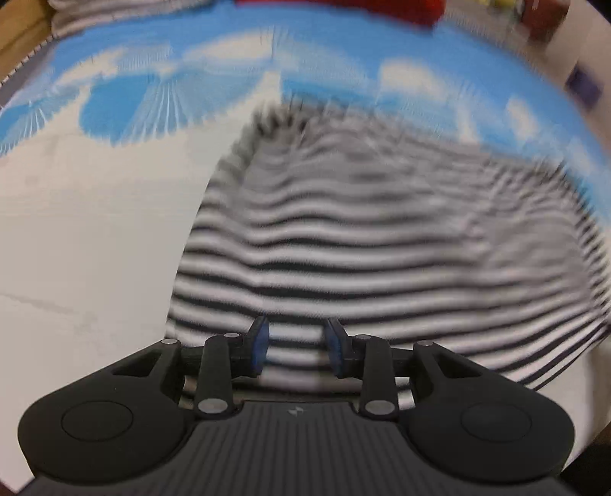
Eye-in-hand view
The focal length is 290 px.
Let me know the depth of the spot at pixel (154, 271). around 20.1 cm
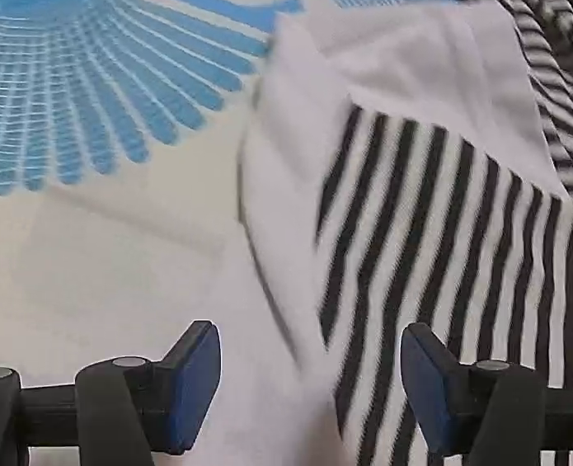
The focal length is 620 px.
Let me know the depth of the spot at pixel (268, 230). around 26.4 cm
